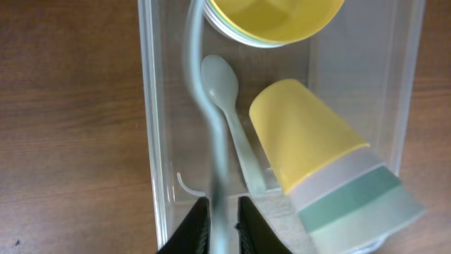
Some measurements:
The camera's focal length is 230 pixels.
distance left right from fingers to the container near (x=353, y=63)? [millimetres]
Right 152mm
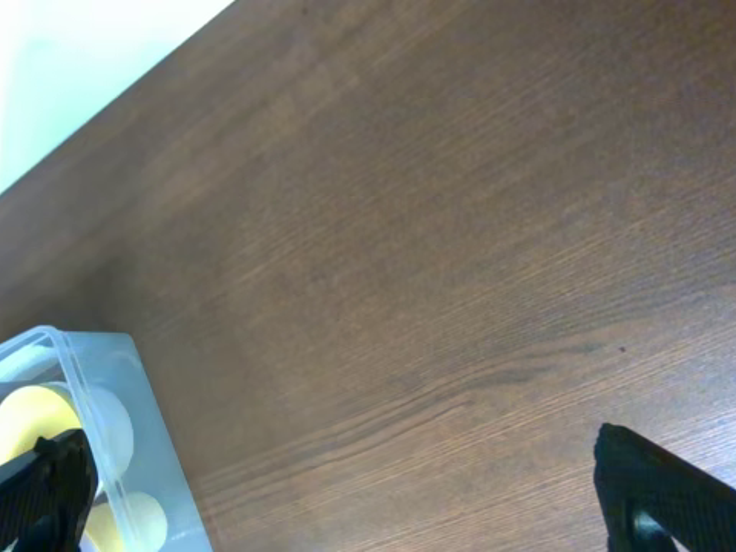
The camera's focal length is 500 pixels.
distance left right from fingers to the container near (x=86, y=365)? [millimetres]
Left 207mm
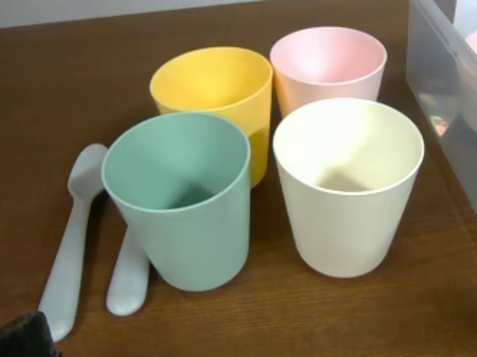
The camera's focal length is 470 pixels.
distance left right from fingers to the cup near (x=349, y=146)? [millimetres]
Right 40mm
